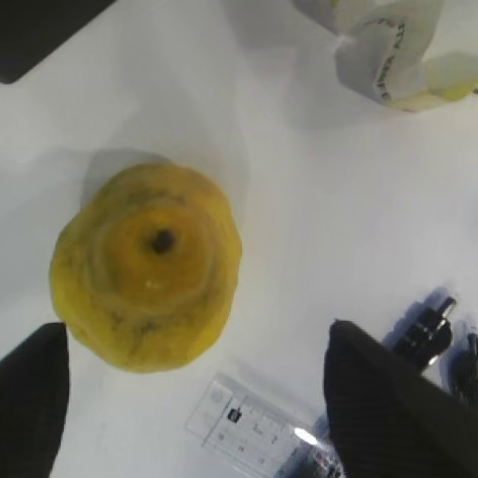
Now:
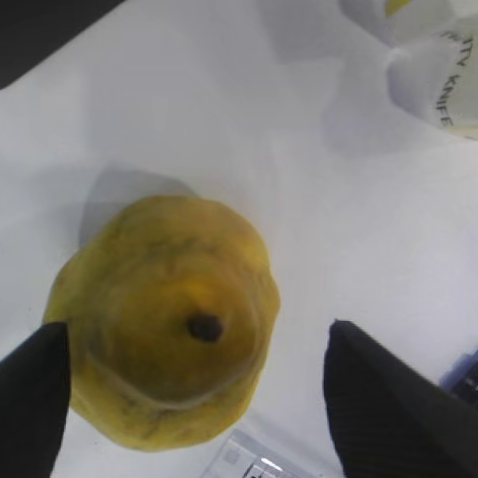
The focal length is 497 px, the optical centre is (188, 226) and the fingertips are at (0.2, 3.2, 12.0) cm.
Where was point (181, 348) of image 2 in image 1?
[148, 259]
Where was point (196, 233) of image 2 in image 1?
[167, 188]
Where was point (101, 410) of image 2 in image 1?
[97, 332]
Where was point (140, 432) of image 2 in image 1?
[128, 348]
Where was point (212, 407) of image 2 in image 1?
[184, 327]
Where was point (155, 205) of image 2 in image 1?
[137, 170]
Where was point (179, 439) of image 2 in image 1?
[160, 354]
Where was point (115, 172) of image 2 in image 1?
[108, 150]
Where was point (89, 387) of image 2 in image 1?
[87, 311]
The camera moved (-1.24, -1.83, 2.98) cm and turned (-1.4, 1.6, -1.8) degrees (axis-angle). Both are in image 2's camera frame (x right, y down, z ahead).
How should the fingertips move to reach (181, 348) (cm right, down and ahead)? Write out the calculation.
In image 1: (148, 259)
Lens distortion: small
Corrected for the turn = (148, 259) rotated by (1.4, -1.6, 1.8) degrees = (133, 245)
Shift in y = 245 - 348 = -103 px
Pixels from centre = 245 - 226 = 19 px
Depth = (focal length · move down - pixels from centre · move ahead) / shift = (497 · (-1.83) - 19 · 2.98) / (-103) = (-909.51 - 56.62) / (-103) = -966.13 / (-103) = 9.4 cm
Right of the camera = (x - centre x) · depth / focal length = (181 - 188) · 9.4 / 497 = -0.1 cm
Down from the camera = (y - centre y) · depth / focal length = (348 - 226) · 9.4 / 497 = 2.3 cm
From the fingertips = (right, down, depth) - fingertips = (-0.1, 2.3, 9.4) - (0.2, 3.2, 12.0) = (-0.3, -0.9, -2.6) cm
Between the fingers? maybe
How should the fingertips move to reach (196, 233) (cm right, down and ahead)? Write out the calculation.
In image 1: (167, 188)
Lens distortion: small
Corrected for the turn = (167, 188) rotated by (1.4, -1.6, 1.8) degrees = (154, 175)
Shift in y = 175 - 233 = -58 px
Pixels from centre = 175 - 226 = -51 px
Depth = (focal length · move down - pixels from centre · move ahead) / shift = (497 · (-1.83) - (-51) · 2.98) / (-58) = (-909.51 - (-151.98)) / (-58) = -757.53 / (-58) = 13.1 cm
Right of the camera = (x - centre x) · depth / focal length = (196 - 188) · 13.1 / 497 = 0.2 cm
Down from the camera = (y - centre y) · depth / focal length = (233 - 226) · 13.1 / 497 = 0.2 cm
From the fingertips = (right, down, depth) - fingertips = (0.2, 0.2, 13.1) - (0.2, 3.2, 12.0) = (0.0, -3.0, 1.1) cm
Between the fingers? no
